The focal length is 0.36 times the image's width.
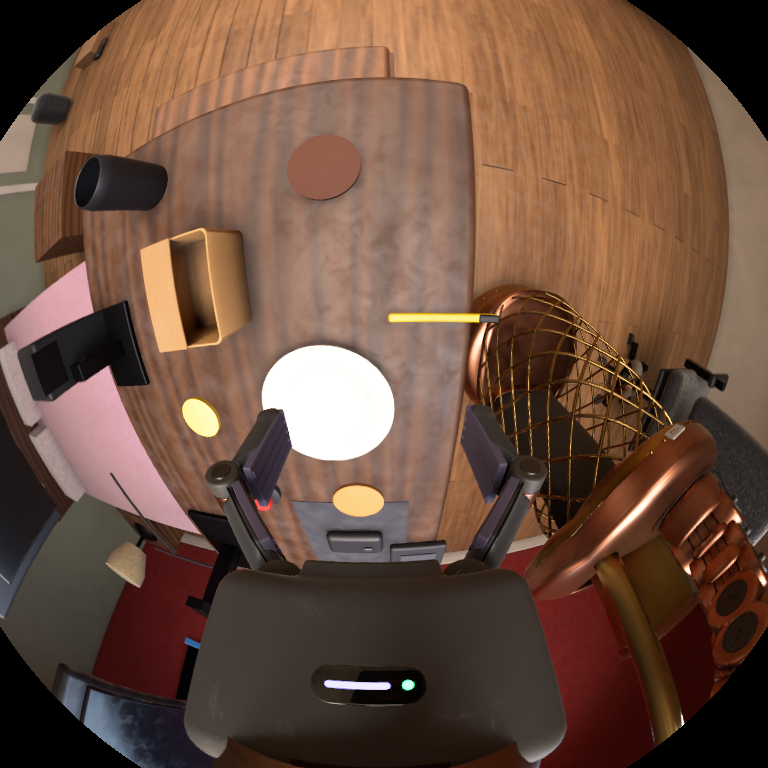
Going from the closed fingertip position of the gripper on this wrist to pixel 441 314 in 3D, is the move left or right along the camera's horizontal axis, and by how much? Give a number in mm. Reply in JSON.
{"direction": "right", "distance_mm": 78}

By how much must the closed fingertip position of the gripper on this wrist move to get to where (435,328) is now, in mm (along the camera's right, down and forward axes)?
(73, -96, 219)

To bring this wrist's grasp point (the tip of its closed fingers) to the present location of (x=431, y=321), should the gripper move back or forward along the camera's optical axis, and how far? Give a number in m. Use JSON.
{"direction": "forward", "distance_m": 0.208}

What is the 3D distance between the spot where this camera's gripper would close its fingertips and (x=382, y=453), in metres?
0.329

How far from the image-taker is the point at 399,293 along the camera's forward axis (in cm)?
33.1

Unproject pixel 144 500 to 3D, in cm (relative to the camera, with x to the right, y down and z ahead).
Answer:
(-124.5, 60.6, 94.3)

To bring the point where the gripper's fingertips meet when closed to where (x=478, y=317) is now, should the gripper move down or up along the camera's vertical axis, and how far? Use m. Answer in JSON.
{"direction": "up", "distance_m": 0.110}

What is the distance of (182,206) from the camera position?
25.3cm

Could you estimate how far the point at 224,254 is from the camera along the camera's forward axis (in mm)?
247

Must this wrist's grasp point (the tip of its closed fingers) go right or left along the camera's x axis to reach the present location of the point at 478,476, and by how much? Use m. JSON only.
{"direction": "right", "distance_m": 0.047}

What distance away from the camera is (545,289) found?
3.356 ft

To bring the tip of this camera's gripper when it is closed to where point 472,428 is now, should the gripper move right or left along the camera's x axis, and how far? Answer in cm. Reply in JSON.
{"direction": "right", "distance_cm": 4.5}

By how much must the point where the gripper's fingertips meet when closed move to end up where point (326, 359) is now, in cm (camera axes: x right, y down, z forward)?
(-7.2, -5.5, 22.3)

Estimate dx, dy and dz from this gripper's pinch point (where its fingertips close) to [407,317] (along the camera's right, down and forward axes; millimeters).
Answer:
(34, -107, 204)

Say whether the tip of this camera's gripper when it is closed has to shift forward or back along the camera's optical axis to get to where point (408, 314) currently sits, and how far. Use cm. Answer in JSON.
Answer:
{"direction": "forward", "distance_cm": 20.3}

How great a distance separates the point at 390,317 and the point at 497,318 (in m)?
0.143

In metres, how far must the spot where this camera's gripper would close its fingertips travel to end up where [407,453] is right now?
0.334

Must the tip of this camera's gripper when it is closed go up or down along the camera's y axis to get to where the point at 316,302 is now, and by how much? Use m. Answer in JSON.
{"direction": "up", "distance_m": 0.127}
